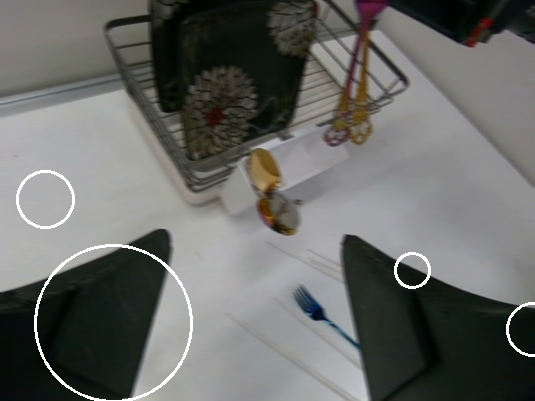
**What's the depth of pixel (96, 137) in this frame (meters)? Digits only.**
0.490

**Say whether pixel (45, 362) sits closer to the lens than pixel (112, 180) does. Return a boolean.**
true

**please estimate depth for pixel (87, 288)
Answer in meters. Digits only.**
0.085

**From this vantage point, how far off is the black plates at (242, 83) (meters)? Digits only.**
0.433

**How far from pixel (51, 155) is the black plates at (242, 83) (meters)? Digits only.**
0.287

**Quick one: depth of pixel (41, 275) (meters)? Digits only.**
0.385

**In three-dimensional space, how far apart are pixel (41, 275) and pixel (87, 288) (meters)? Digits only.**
0.378

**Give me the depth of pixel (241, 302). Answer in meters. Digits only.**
0.437

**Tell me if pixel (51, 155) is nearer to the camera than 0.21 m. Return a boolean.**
false

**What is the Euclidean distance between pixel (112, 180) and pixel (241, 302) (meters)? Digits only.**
0.250

